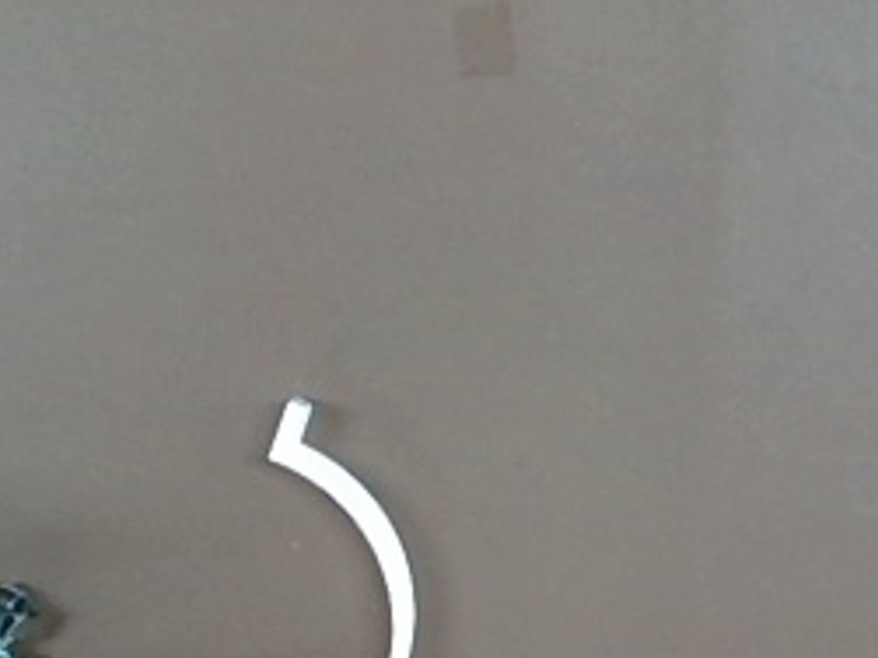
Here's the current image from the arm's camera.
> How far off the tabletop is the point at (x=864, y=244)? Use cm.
It's 0.0 centimeters up.
